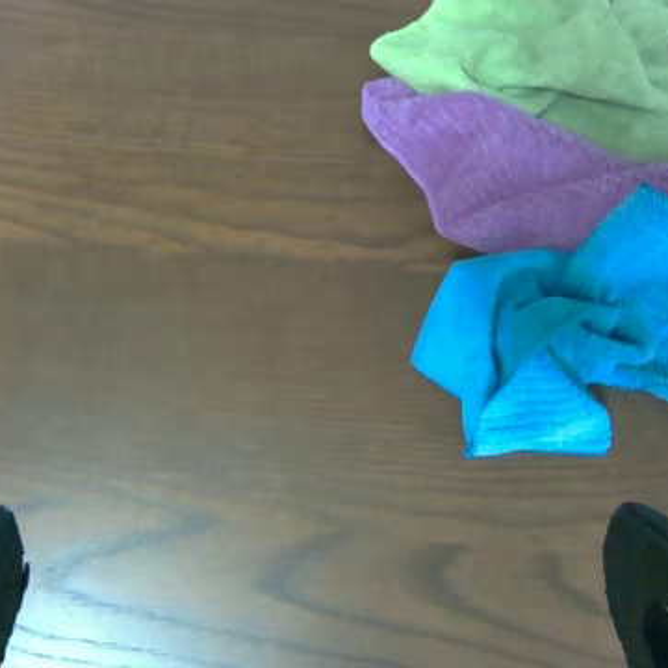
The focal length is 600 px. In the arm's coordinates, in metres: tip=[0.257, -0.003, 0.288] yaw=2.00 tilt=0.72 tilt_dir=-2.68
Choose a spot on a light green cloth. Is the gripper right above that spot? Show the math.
Light green cloth: pixel (579, 58)
Spot straight below the gripper: (319, 520)
Offset right in the picture ~ 0.175 m
Offset up in the picture ~ 0.297 m
Picture right, in the arm's axes = (cos(yaw), sin(yaw)) = (cos(2.00), sin(2.00)) = (-0.416, 0.909)
Picture up, in the arm's axes = (-sin(yaw), cos(yaw)) = (-0.909, -0.416)
Move = offset right * picture right + offset up * picture up = 0.175 * (-0.416, 0.909) + 0.297 * (-0.909, -0.416) = (-0.343, 0.036) m
Goal = tip + move = (0.257, -0.003) + (-0.343, 0.036) = (-0.086, 0.033) m
Distance to move = sqrt((-0.343)**2 + 0.036**2) = 0.345 m
Lined up (within 0.02 m)? 0.345 >= 0.02, so no
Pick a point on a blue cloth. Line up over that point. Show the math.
Blue cloth: pixel (552, 321)
Spot straight below the gripper: (319, 520)
Offset right in the picture ~ 0.131 m
Offset up in the picture ~ 0.109 m
Picture right, in the arm's axes = (cos(yaw), sin(yaw)) = (cos(2.00), sin(2.00)) = (-0.416, 0.909)
Picture up, in the arm's axes = (-sin(yaw), cos(yaw)) = (-0.909, -0.416)
Move = offset right * picture right + offset up * picture up = 0.131 * (-0.416, 0.909) + 0.109 * (-0.909, -0.416) = (-0.154, 0.074) m
Goal = tip + move = (0.257, -0.003) + (-0.154, 0.074) = (0.103, 0.071) m
Distance to move = sqrt((-0.154)**2 + 0.074**2) = 0.171 m
Lined up before moving (within 0.02 m)? 0.171 >= 0.02, so no
